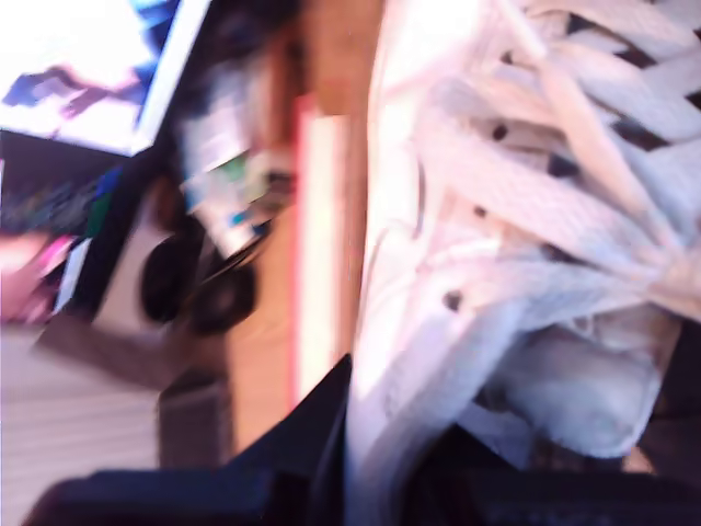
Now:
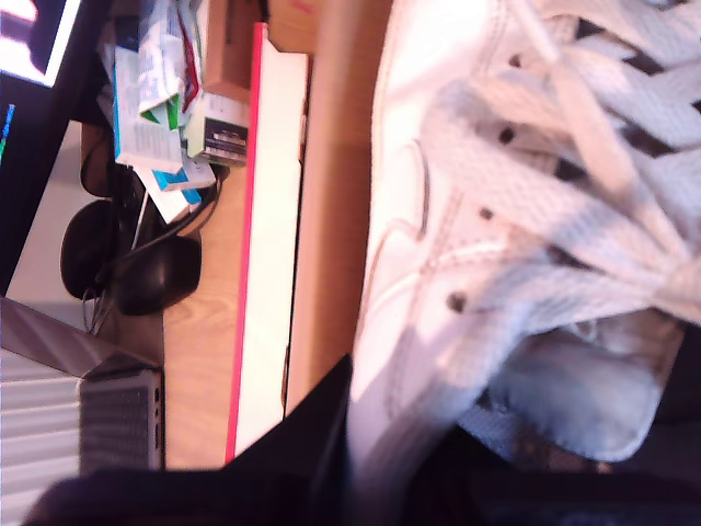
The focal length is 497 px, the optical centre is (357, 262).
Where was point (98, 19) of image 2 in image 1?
[178, 101]
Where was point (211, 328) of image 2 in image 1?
[268, 341]
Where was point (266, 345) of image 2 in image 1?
[315, 350]
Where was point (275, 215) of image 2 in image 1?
[319, 246]
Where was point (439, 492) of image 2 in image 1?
on the gripper
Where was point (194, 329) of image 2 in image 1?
[253, 344]
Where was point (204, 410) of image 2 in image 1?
[264, 411]
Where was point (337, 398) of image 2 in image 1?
on the gripper
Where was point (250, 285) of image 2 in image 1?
[301, 302]
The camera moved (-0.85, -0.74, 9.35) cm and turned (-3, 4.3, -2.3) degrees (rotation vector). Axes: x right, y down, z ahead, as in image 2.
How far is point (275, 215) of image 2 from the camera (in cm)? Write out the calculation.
In image 1: (319, 246)
Lens distortion: small
Corrected for the turn = (319, 246) rotated by (3, -4.3, 2.3) degrees = (282, 217)
Disparity in x = 282 - 275 = 7 px, too small to triangulate
Estimated depth ≈ 38.0 cm
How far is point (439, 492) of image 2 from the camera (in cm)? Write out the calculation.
In image 1: it moves with the camera, so can't triangulate
Estimated depth ≈ 6.9 cm
